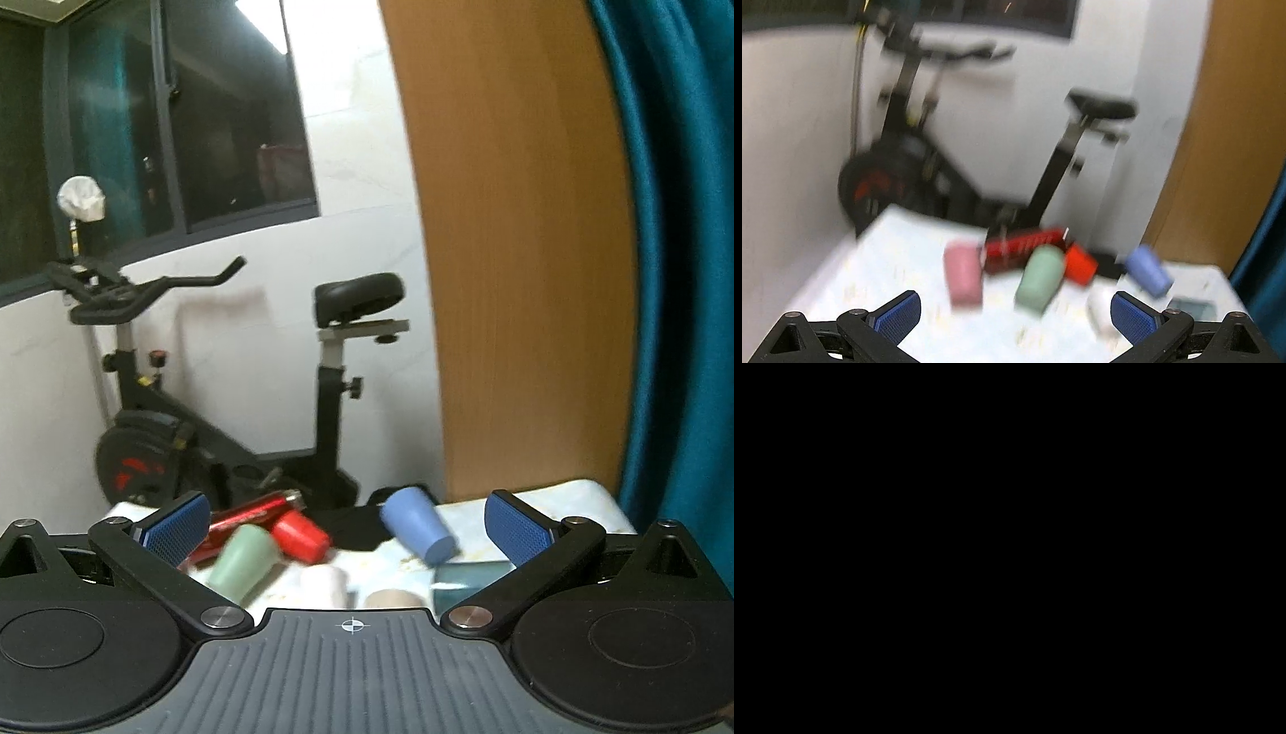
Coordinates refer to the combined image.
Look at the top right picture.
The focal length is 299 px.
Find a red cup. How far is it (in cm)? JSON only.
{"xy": [1080, 265], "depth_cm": 55.4}
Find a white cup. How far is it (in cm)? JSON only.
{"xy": [1100, 311], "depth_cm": 46.7}
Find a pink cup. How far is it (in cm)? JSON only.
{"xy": [962, 275], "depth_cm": 47.4}
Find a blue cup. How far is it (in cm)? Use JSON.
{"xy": [1147, 271], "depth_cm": 57.5}
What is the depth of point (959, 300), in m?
0.461
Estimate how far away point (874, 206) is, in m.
1.059
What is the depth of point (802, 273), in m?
0.944
